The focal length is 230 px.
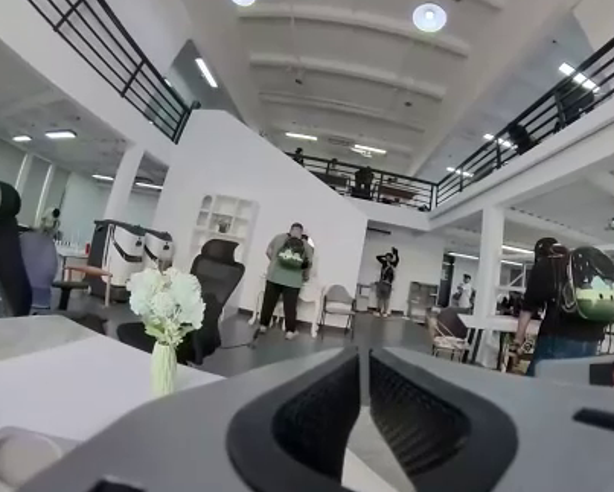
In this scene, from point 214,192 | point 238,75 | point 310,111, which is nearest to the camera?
point 214,192

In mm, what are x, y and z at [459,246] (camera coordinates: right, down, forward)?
(4028, 20, 5242)

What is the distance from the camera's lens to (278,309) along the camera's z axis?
385.7 centimetres

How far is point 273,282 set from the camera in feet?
11.038

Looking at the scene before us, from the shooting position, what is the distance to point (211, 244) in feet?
5.940

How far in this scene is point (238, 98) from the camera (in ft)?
18.838

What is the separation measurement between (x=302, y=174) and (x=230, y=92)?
11.423 ft

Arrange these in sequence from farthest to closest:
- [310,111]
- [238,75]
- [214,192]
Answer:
1. [310,111]
2. [238,75]
3. [214,192]

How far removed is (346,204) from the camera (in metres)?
4.094

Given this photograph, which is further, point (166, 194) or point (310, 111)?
point (310, 111)

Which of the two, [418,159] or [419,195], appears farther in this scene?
[418,159]

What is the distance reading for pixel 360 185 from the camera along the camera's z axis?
5.934m

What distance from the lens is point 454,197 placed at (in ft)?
13.192

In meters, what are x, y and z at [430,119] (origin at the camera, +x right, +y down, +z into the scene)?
(3.789, -4.161, 6.078)

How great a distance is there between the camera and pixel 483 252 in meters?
2.918

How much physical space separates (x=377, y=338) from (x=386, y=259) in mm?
2493

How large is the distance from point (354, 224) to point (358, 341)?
2.028 metres

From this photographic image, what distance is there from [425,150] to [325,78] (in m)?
4.047

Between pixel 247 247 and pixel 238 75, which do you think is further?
pixel 238 75

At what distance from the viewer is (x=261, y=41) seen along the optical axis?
4790mm

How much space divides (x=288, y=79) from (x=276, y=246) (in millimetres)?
5393

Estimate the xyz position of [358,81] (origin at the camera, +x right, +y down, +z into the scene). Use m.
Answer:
(1.204, -4.545, 5.389)

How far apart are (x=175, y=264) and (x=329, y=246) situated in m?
2.730
